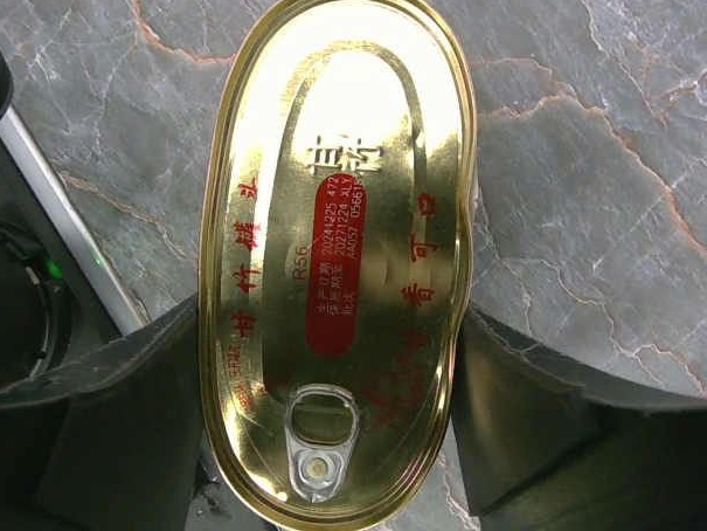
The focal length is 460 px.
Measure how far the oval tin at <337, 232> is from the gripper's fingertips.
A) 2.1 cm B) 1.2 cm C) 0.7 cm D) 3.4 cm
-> D
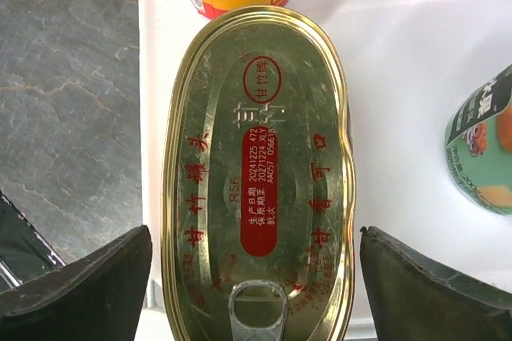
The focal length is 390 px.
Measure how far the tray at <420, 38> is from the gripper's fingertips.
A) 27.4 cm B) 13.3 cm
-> B
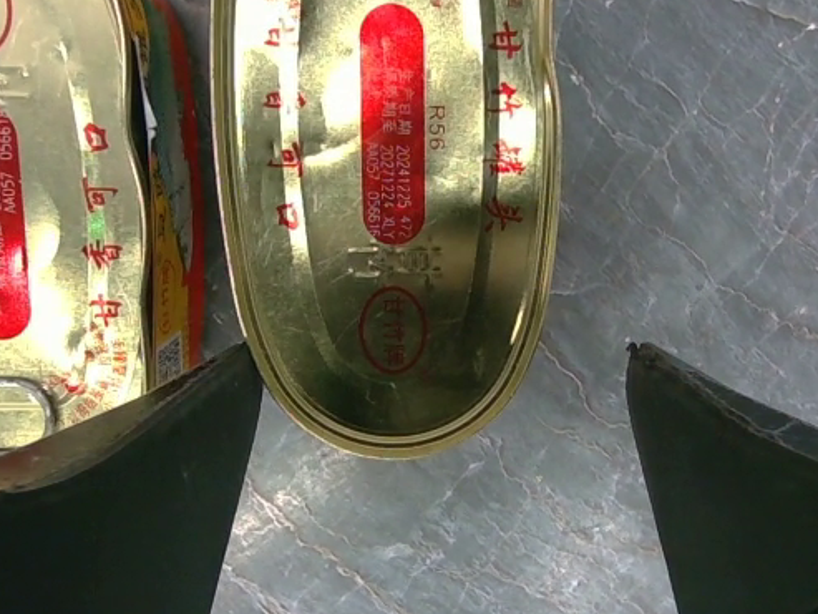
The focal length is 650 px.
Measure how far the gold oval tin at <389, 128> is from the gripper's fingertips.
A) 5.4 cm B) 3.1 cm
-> A
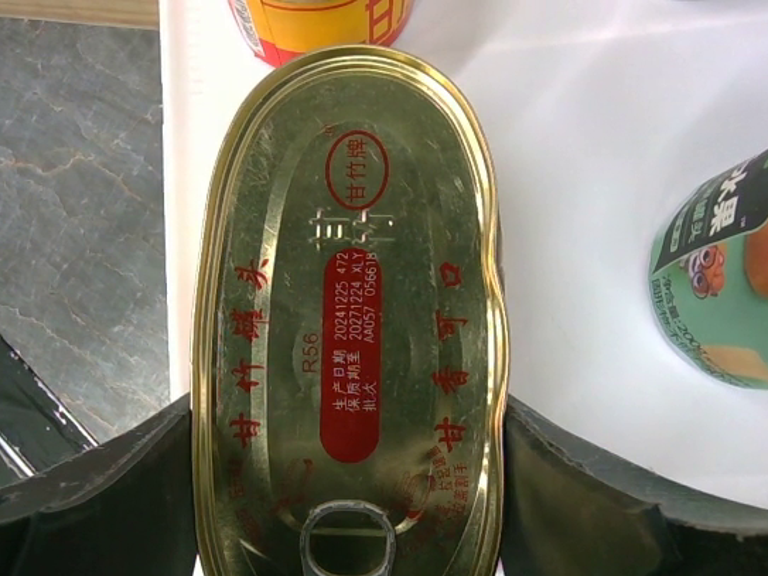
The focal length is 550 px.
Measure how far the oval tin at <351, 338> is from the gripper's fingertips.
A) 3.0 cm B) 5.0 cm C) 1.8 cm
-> A
